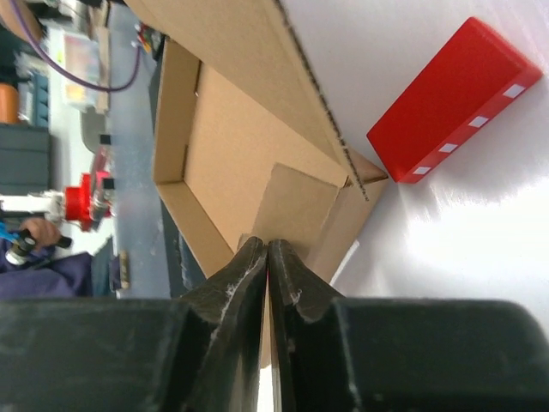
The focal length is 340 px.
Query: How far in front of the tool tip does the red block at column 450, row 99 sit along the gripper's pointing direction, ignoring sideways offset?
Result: 0.023 m in the pointing direction.
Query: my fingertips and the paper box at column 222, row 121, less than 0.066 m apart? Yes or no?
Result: no
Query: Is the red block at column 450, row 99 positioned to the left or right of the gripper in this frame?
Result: Right, no doubt.
